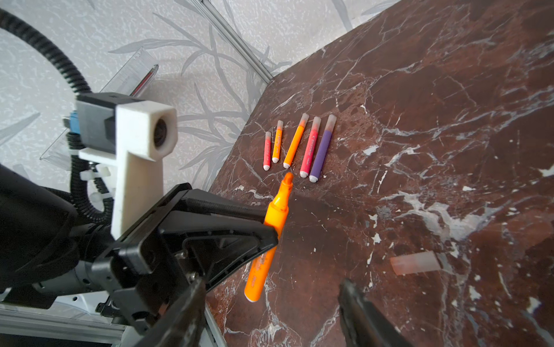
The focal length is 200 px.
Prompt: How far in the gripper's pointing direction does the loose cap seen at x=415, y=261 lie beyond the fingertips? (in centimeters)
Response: 6.2

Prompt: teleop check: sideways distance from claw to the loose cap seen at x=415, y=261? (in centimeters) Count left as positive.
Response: -13.4

